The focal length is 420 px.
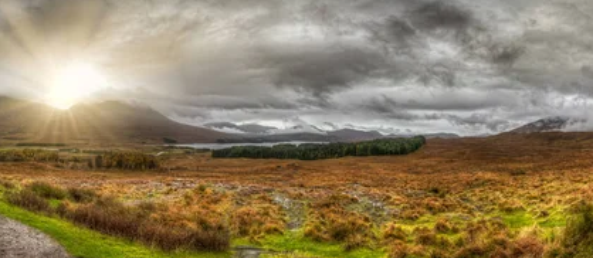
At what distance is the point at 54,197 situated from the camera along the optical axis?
2542cm

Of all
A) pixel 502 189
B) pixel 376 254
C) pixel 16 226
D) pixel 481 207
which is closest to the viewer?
pixel 16 226

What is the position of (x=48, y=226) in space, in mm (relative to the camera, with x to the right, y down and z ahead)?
(-8544, 3395, 15249)

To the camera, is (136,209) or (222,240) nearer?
(222,240)

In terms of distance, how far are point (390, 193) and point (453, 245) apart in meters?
25.2

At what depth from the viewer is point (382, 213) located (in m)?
30.8

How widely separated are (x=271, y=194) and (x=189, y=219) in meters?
18.8

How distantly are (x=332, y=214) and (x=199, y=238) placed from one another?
13233 millimetres

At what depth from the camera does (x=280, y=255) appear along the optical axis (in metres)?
16.1

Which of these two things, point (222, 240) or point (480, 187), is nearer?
point (222, 240)

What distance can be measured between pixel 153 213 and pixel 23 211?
7324 mm

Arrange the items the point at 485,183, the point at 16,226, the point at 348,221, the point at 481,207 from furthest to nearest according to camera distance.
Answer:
the point at 485,183
the point at 481,207
the point at 348,221
the point at 16,226

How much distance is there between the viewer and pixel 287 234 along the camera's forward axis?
22873mm

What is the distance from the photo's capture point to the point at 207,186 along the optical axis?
46617mm

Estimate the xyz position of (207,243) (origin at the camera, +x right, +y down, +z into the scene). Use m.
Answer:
(-3.36, 4.40, 16.29)

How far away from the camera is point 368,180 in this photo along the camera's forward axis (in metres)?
60.5

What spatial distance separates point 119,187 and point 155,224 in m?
27.8

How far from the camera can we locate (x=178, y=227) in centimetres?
1909

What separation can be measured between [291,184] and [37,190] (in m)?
34.3

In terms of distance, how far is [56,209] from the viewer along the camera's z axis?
19.1 meters

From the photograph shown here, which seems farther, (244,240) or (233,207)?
(233,207)

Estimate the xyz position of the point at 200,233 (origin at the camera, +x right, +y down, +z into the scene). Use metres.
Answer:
(-3.72, 4.11, 16.68)

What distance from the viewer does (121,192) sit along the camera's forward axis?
128ft
